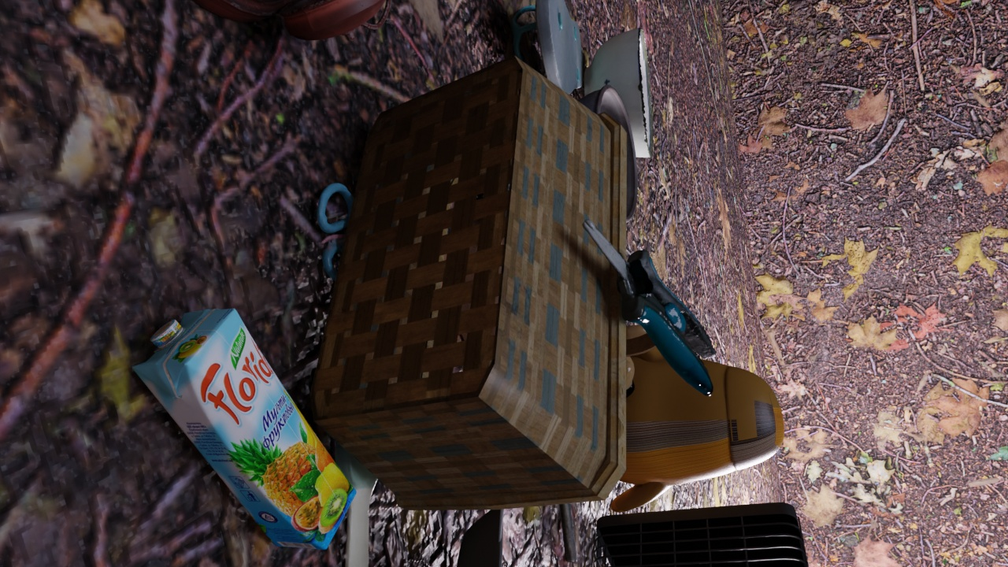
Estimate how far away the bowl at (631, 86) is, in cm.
88.3
